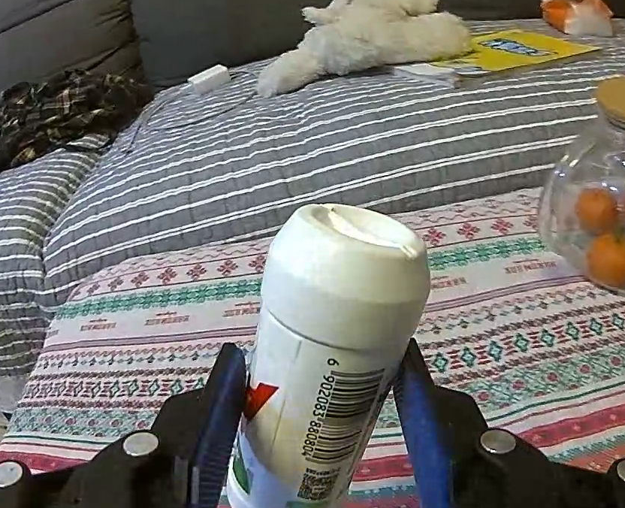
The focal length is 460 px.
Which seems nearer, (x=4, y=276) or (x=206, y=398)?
(x=206, y=398)

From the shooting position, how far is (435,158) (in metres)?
0.395

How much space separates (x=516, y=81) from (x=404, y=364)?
0.430 metres

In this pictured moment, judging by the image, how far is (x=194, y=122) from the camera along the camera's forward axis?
0.580 meters

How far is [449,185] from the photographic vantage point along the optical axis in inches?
15.43

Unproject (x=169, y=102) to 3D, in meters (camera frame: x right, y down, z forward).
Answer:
(-0.241, -0.253, 0.723)

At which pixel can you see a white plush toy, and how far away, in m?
(375, 31), 0.528 m

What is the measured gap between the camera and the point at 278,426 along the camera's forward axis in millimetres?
105

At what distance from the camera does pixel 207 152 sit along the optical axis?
0.469m

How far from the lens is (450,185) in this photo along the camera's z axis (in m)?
0.392

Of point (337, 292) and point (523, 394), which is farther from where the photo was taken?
point (523, 394)

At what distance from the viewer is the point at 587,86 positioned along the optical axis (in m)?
0.404

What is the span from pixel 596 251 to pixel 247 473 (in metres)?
0.277

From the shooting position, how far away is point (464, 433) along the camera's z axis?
3.13 inches

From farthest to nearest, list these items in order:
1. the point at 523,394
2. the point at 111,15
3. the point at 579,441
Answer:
the point at 111,15 → the point at 523,394 → the point at 579,441

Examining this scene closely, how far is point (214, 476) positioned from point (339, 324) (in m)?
0.039

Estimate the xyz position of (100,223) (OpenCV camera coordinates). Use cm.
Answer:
(-22.4, -3.1, 45.3)
